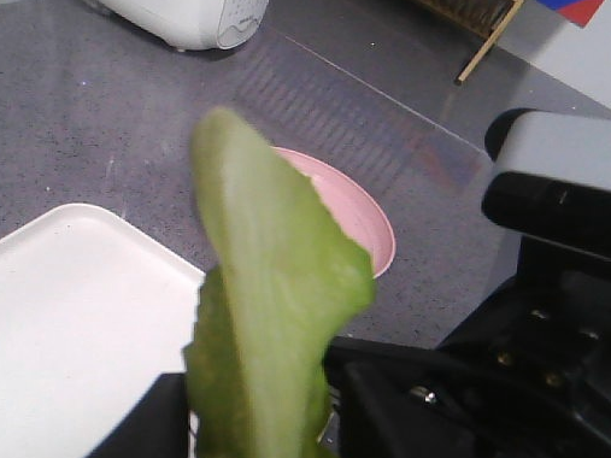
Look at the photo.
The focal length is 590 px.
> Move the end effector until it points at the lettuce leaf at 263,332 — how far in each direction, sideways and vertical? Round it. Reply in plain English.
I'd say 0 cm to the right and 2 cm up.
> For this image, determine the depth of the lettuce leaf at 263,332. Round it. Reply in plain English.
About 10 cm from the camera.
